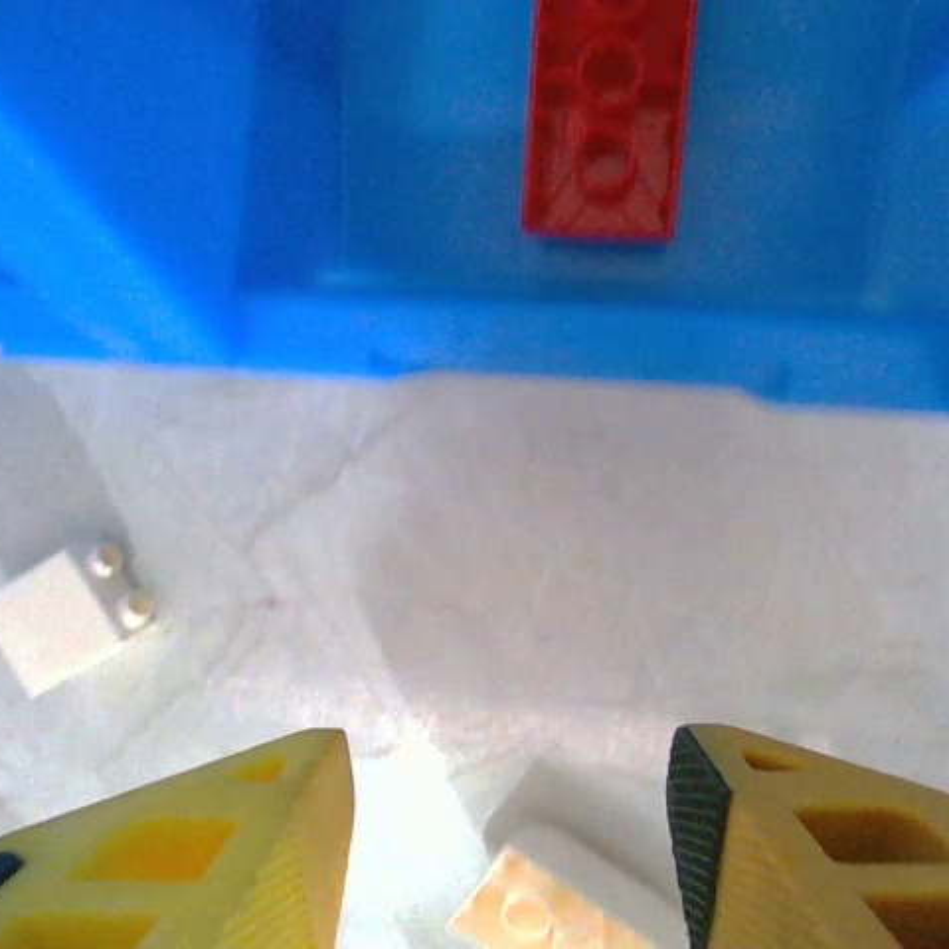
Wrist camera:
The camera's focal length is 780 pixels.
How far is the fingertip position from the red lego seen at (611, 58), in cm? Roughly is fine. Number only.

14

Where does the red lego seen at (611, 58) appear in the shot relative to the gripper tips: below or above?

above

